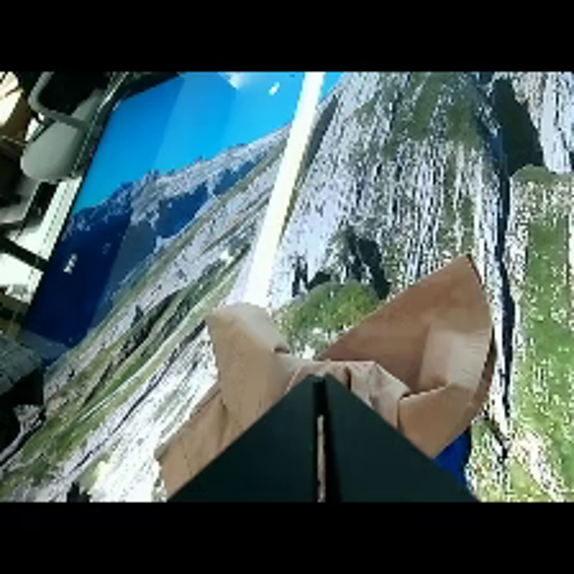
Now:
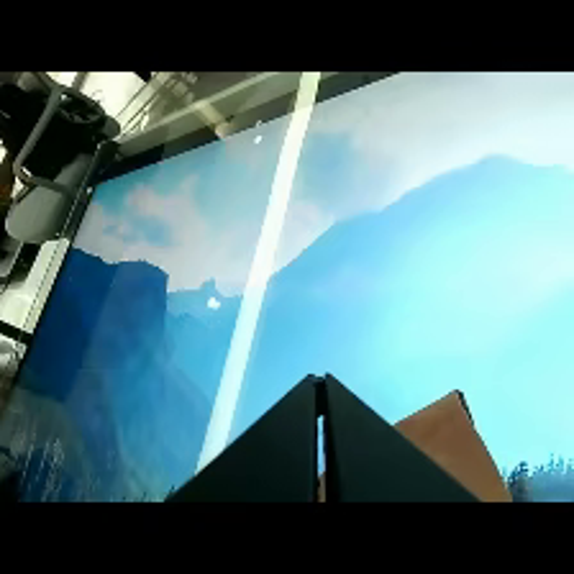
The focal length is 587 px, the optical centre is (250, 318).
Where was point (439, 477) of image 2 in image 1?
on the gripper
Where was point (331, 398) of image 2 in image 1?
on the gripper
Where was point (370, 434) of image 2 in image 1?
on the gripper
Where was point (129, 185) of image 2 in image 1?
[149, 103]
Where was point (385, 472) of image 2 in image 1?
on the gripper
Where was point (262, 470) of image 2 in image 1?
on the gripper
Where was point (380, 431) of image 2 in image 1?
on the gripper
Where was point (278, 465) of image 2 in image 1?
on the gripper
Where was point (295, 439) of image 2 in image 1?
on the gripper
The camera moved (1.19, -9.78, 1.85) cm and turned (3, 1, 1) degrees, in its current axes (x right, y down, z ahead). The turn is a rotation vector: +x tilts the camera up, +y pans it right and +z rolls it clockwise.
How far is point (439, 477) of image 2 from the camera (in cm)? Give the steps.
Same point in image 1: it moves with the camera, so can't triangulate
Estimated depth ≈ 10.6 cm
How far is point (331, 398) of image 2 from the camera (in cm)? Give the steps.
Same point in image 1: it moves with the camera, so can't triangulate
Estimated depth ≈ 14.5 cm
